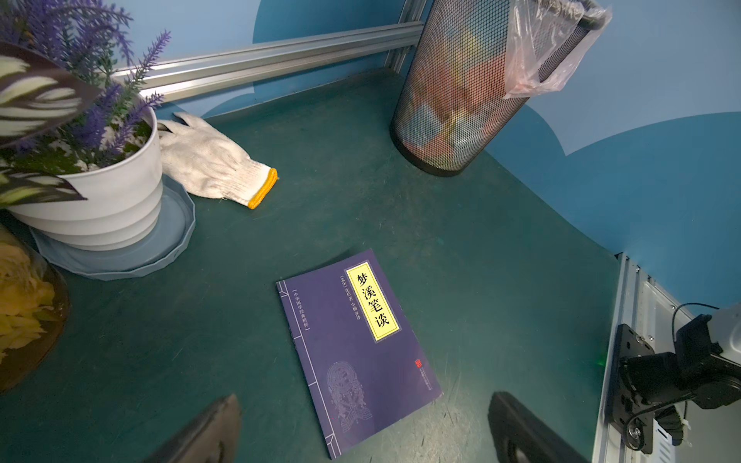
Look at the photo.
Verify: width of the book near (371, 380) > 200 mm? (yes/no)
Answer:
No.
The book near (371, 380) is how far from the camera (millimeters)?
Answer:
287
